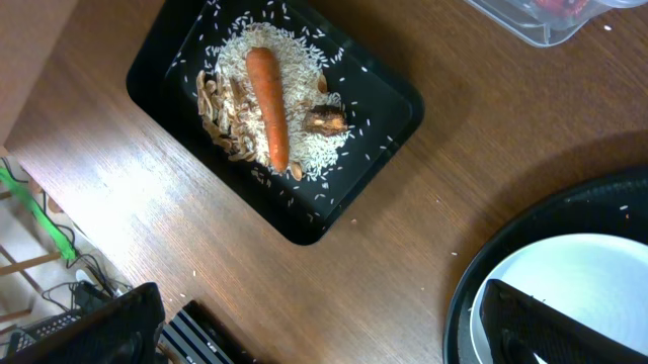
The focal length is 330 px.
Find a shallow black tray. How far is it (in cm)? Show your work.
Pixel: (172, 59)
Edge pixels: (205, 163), (328, 22)
Size in pixels = sqrt((328 - 205)^2 + (163 - 22)^2) = 187 px
True size: about 19.6 cm
Distance = focal length * true size / size in pixels = 330 * 19.6 / 187 = 34.6 cm
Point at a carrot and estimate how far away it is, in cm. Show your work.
Pixel: (261, 64)
Edge pixels: (258, 47), (285, 169)
Size in pixels = sqrt((285 - 258)^2 + (169 - 47)^2) = 125 px
True size: about 12.2 cm
Distance = focal length * true size / size in pixels = 330 * 12.2 / 125 = 32.2 cm
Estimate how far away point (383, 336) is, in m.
0.369
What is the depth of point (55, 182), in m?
0.451
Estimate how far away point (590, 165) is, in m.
0.291
